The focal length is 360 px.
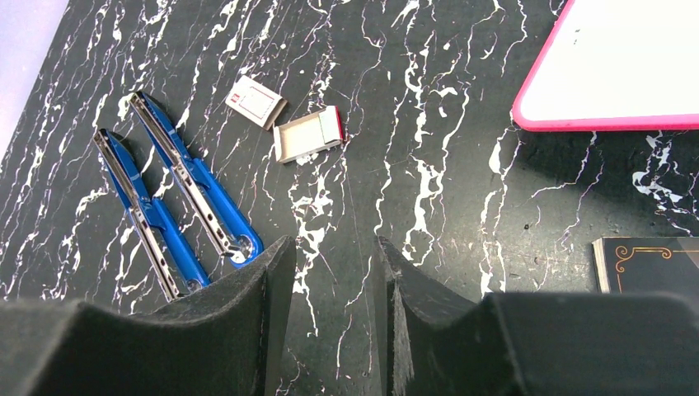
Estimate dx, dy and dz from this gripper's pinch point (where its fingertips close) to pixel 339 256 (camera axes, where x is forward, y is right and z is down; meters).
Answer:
(0.176, -0.002, 0.033)

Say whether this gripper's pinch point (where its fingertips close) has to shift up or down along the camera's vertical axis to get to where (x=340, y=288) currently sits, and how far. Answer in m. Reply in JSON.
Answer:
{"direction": "down", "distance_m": 0.059}

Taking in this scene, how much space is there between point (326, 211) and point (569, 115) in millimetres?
211

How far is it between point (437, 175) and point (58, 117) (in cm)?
60.1

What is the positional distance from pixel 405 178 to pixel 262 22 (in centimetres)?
27.8

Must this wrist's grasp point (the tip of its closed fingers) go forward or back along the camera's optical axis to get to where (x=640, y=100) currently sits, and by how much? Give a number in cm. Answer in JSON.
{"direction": "forward", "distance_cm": 3.1}

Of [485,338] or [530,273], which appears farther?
[530,273]

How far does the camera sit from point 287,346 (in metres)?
0.32

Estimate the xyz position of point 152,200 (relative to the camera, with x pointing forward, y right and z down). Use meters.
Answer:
(0.422, -0.234, -0.002)

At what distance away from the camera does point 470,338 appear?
1.65 inches

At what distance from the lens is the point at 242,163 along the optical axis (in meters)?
0.39

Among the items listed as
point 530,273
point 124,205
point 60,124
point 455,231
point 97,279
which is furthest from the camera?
point 60,124

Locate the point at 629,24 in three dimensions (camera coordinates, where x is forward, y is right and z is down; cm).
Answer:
(20.8, 16.4, -10.4)

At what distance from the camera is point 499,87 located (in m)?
0.31

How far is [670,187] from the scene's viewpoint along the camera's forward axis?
9.68 inches

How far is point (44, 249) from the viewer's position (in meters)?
0.49

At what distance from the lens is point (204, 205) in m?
0.36

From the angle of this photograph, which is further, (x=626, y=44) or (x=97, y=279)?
(x=97, y=279)

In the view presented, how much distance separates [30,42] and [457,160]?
76.4 cm

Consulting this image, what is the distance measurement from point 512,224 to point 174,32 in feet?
1.65

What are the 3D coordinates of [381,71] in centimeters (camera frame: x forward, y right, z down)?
(35.6, 3.1, -13.0)

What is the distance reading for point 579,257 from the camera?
0.840 ft

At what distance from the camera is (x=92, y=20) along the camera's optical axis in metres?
0.59

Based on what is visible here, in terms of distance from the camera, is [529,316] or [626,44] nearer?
[529,316]

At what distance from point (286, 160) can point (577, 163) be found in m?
0.26

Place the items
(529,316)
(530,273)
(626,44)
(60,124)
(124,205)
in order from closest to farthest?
(529,316)
(626,44)
(530,273)
(124,205)
(60,124)

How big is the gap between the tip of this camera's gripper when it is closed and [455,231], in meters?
0.17
